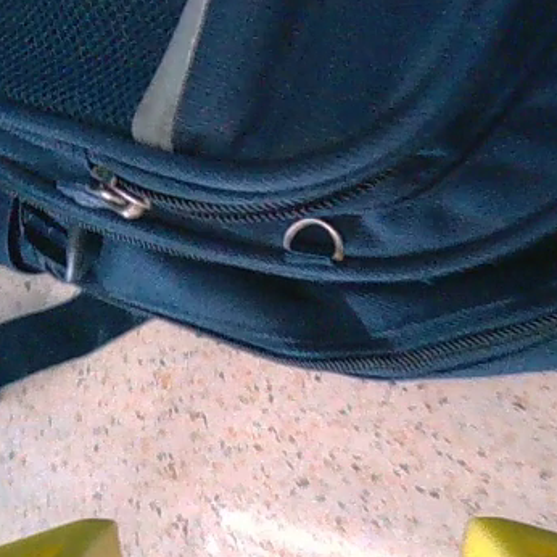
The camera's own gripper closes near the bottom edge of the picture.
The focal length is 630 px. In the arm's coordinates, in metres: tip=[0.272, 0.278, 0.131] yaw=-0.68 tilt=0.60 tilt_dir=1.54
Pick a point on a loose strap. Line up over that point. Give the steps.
Loose strap: at (29, 348)
Where the gripper would land: (429, 426)
Offset right in the picture: about -0.156 m
Offset up in the picture: about 0.026 m
Picture right, in the arm's axes = (cos(yaw), sin(yaw)) = (cos(-0.68), sin(-0.68)) = (0.778, -0.629)
Picture up, in the arm's axes = (-sin(yaw), cos(yaw)) = (0.629, 0.778)
Move = offset right * picture right + offset up * picture up = -0.156 * (0.778, -0.629) + 0.026 * (0.629, 0.778) = (-0.105, 0.118) m
Target = tip + move = (0.272, 0.278) + (-0.105, 0.118) = (0.167, 0.396) m
Distance to move = sqrt((-0.105)^2 + 0.118^2) = 0.158 m
Lined up before the move (within 0.02 m)? 0.158 >= 0.02, so no
